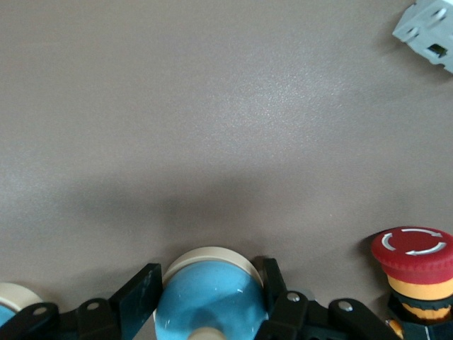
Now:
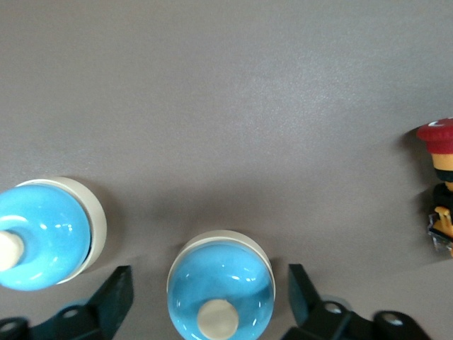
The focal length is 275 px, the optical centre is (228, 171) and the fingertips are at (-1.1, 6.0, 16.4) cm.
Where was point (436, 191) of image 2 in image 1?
[390, 304]
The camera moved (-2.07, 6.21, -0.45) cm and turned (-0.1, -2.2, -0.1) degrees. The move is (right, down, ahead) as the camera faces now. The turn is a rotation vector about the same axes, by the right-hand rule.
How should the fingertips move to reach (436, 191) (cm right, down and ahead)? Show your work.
Same point in image 1: (390, 304)
Lens distortion: small
Corrected for the turn = (390, 304) rotated by (0.1, 2.2, 0.1) degrees = (404, 307)
Shift in y = 307 - 191 = 116 px
Pixels from centre = 307 - 171 = 136 px
Depth = (focal length * move down - pixels from centre * move ahead) / shift = (275 * 6.21 - 136 * (-0.45)) / 116 = (1707.75 - (-61.2)) / 116 = 1768.95 / 116 = 15.2 cm
Right of the camera ≈ 11.6 cm
Down from the camera ≈ 1.2 cm
From the fingertips = (right, down, depth) - fingertips = (11.6, 1.2, 15.2) - (-1.1, 6.0, 16.4) = (12.7, -4.8, -1.2) cm
Between the fingers? no
